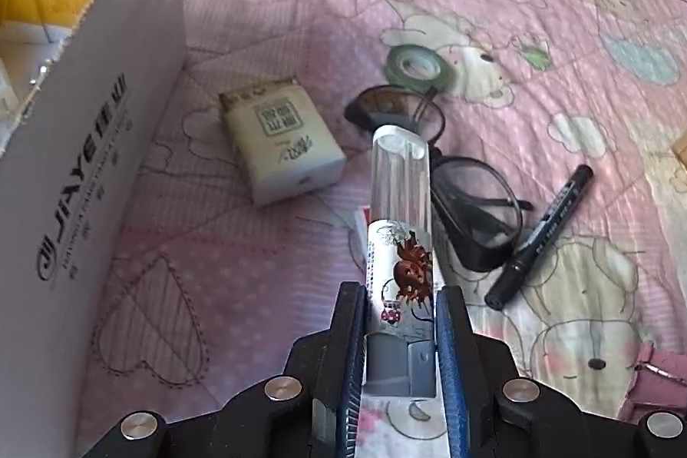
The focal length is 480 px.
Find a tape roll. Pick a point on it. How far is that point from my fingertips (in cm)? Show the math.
Where the fingertips would meet: at (396, 299), depth ≈ 13.1 cm
Tape roll: at (414, 67), depth ≈ 35.5 cm
Ahead = object depth - fingertip depth = 35.5 - 13.1 = 22.4 cm
Right of the fingertips ≈ 1.3 cm
Down from the fingertips ≈ -11.7 cm
Total distance = √(ahead² + right² + down²) = √(22.4² + 1.3² + (-11.7)²) = 25.3 cm
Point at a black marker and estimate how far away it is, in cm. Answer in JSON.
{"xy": [555, 216], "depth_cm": 28.8}
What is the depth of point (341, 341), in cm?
9.6
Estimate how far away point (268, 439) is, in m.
0.07
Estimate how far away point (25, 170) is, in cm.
12.4
